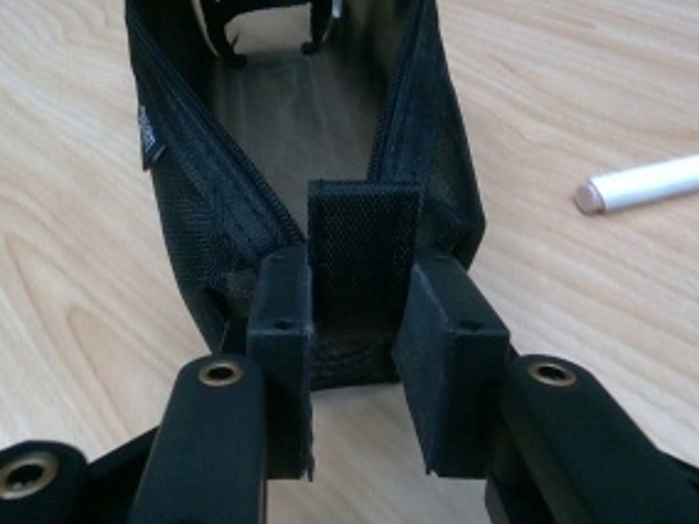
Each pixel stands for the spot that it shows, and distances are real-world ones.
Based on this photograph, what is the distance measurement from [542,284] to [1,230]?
0.200 meters

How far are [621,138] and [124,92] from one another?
0.744 feet

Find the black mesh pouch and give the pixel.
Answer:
(311, 134)

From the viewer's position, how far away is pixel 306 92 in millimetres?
247

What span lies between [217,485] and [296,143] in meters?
0.186

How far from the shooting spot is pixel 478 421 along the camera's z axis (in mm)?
79

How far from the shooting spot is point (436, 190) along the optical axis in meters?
0.105

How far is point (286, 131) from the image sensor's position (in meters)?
0.228

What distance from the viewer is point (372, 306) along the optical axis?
0.309ft

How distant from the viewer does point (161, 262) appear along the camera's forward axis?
18.6cm

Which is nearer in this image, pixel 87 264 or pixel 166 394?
pixel 166 394

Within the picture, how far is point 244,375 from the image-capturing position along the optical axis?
0.229ft

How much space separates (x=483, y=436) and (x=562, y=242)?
12.9 centimetres

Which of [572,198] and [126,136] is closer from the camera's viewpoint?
[572,198]

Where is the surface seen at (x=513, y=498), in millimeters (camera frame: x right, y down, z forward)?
(21, 31, 72)

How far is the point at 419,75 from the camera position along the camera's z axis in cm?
11.8

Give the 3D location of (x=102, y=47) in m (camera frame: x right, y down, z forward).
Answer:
(-0.137, -0.119, 0.285)

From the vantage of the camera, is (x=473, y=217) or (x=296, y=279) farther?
(x=473, y=217)
